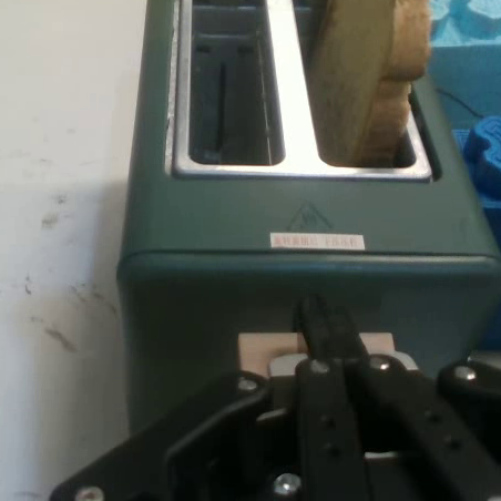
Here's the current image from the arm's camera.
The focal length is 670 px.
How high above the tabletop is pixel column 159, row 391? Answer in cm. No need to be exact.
9 centimetres
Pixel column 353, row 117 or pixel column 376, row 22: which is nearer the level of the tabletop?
Pixel column 353, row 117
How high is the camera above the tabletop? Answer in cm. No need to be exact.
32 centimetres
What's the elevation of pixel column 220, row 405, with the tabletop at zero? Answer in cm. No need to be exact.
20 centimetres
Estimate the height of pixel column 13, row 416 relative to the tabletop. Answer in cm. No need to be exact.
0 centimetres
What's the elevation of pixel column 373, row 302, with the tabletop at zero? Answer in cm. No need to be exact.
14 centimetres
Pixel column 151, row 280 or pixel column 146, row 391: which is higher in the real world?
Pixel column 151, row 280
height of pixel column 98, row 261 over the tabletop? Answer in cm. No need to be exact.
0 centimetres
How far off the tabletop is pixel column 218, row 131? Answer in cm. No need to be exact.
7 centimetres
